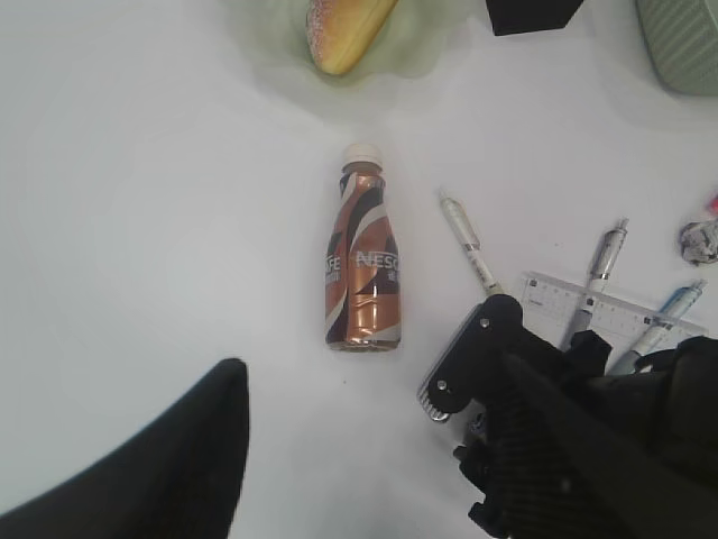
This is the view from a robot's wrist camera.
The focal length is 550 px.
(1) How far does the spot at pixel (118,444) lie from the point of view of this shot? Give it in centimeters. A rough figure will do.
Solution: It's 41 centimeters away.
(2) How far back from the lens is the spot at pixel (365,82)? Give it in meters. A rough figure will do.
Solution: Depth: 0.50 meters.
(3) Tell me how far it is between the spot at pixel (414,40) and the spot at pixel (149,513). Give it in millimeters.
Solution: About 501 millimeters.
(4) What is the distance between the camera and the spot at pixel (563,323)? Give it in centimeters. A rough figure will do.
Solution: About 47 centimeters.
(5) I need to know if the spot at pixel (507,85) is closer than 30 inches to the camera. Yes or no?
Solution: yes
